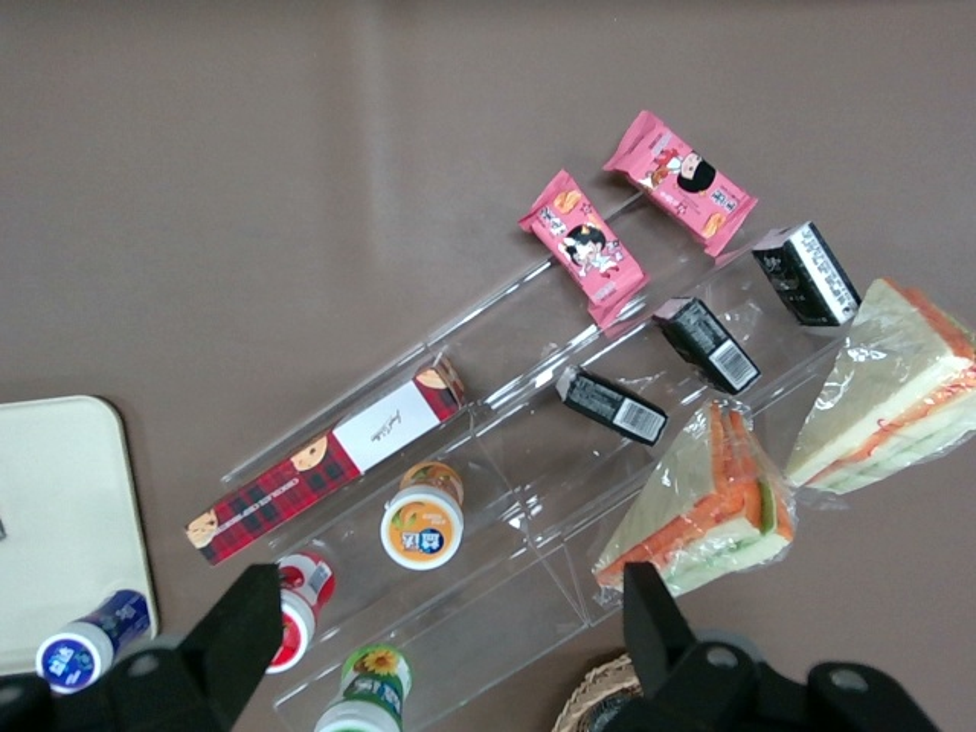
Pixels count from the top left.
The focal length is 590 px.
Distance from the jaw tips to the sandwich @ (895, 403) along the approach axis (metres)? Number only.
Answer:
0.179
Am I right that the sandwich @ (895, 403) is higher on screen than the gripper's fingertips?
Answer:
yes
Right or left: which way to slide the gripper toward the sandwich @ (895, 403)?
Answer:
right
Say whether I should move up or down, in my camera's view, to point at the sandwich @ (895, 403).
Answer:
up
